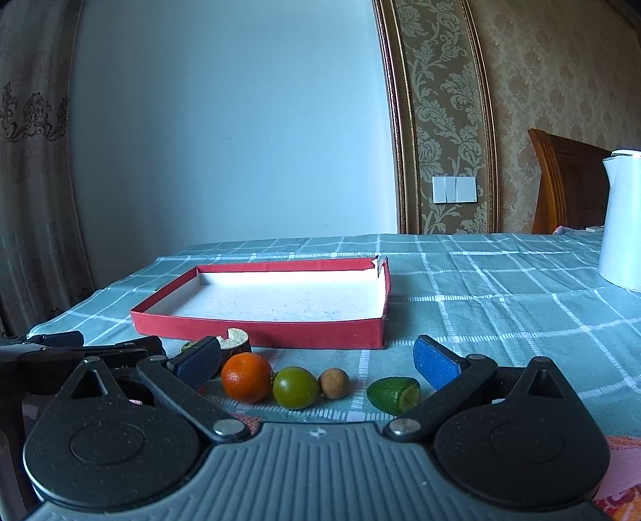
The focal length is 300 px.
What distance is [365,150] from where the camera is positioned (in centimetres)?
95.0

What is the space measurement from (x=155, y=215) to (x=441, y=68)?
3.769 feet

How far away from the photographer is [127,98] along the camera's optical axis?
839 millimetres

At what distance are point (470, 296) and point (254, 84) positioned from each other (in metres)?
0.933

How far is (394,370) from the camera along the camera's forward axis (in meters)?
0.254

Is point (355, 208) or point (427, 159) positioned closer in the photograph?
point (427, 159)

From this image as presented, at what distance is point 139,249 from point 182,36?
0.847 metres

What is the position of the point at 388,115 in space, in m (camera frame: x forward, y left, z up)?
(0.883, -0.234, 0.504)

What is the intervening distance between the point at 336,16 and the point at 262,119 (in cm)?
48.8

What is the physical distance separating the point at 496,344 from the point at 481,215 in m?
0.846

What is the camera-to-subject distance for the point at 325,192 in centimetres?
98.4

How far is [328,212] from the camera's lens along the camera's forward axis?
100.3 centimetres

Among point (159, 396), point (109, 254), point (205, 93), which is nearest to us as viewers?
point (159, 396)

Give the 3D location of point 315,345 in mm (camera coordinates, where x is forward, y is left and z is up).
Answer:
(295, 2, -78)

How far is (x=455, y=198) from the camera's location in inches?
36.64

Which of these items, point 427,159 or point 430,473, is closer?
point 430,473

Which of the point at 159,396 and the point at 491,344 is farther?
the point at 491,344

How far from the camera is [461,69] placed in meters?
0.804

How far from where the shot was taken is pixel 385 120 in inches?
36.26

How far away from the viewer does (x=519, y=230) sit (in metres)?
1.038

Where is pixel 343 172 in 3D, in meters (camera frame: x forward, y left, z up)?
(0.968, -0.087, 0.318)

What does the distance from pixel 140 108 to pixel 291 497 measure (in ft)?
4.021

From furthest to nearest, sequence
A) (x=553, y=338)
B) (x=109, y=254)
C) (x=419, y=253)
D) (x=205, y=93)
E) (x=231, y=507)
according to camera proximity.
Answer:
(x=109, y=254) → (x=205, y=93) → (x=419, y=253) → (x=553, y=338) → (x=231, y=507)
